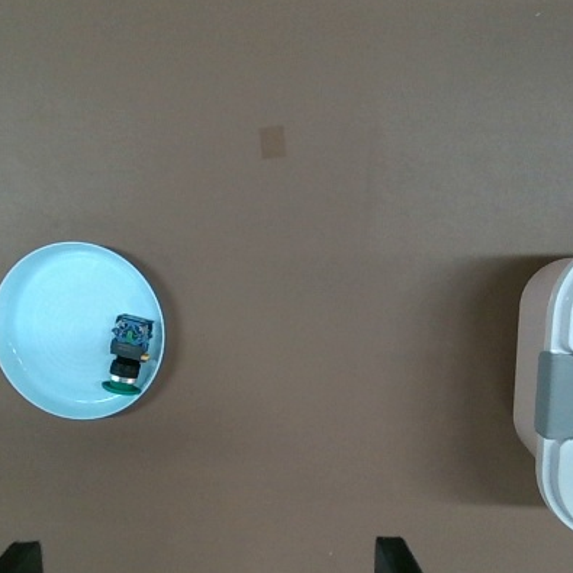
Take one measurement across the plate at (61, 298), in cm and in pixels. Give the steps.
Actual span: about 18.4 cm
Opposite edges: (78, 242), (78, 418)
Span in the image = 418 - 242 = 176 px
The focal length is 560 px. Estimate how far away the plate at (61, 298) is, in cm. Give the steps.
Distance = focal length * actual span / span in the image = 560 * 18.4 / 176 = 58.5 cm
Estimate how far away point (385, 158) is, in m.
0.54
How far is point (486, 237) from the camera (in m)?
0.54
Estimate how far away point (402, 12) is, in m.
0.52
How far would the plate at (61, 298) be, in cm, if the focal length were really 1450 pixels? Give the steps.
Distance = focal length * actual span / span in the image = 1450 * 18.4 / 176 = 151.6 cm
